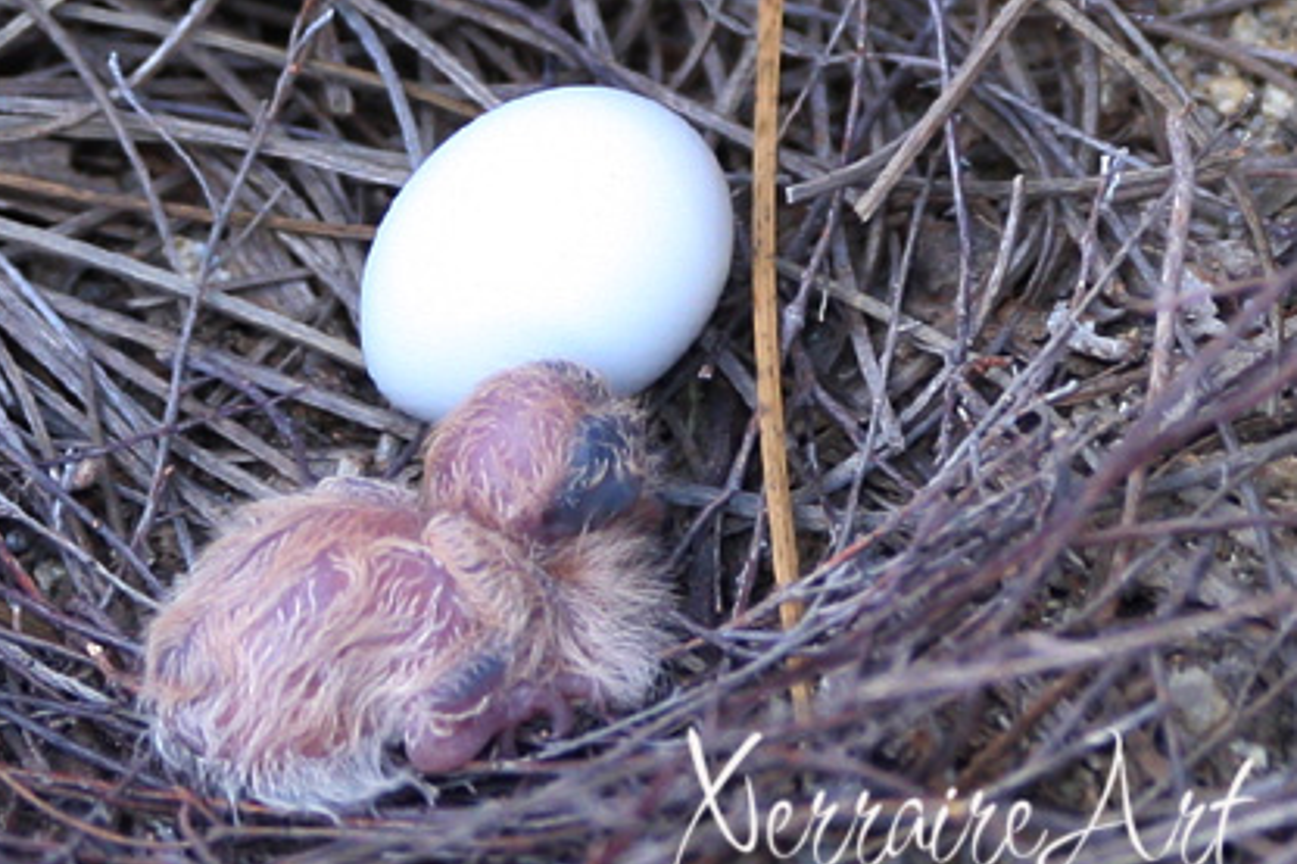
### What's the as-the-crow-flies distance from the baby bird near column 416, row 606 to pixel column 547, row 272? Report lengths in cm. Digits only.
2.3

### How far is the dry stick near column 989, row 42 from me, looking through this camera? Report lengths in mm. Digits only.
179

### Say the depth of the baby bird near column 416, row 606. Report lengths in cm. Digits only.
16.0

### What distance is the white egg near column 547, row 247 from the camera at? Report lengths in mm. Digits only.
166

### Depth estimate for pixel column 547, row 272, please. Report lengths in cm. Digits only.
16.6

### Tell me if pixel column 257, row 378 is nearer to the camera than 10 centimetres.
No

